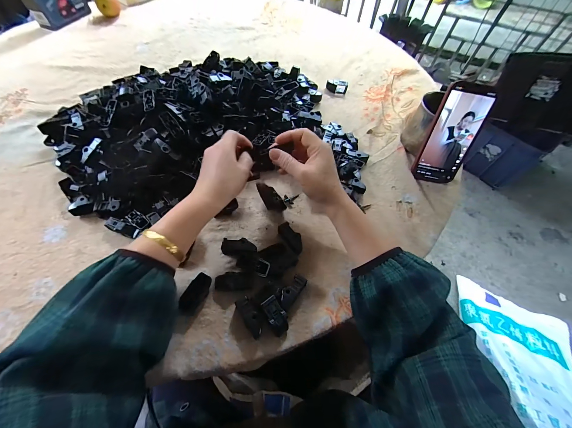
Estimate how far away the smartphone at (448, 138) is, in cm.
40.8
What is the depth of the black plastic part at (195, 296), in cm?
30.7
